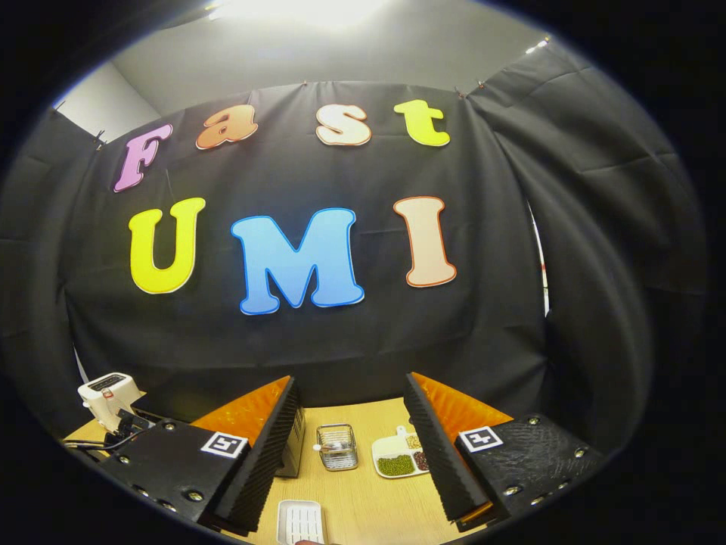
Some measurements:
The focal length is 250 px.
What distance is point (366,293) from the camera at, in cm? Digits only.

64.3

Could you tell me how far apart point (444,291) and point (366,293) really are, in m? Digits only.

0.230

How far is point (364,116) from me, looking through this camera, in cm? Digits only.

67.6

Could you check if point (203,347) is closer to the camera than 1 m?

yep

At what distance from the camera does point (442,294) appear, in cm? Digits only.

67.2

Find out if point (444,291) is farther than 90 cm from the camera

nope

